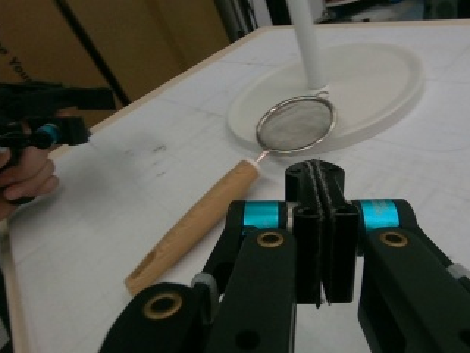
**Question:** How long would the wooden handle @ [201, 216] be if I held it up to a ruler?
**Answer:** 4.8 in.

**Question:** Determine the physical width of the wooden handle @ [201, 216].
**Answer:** 0.8 in.

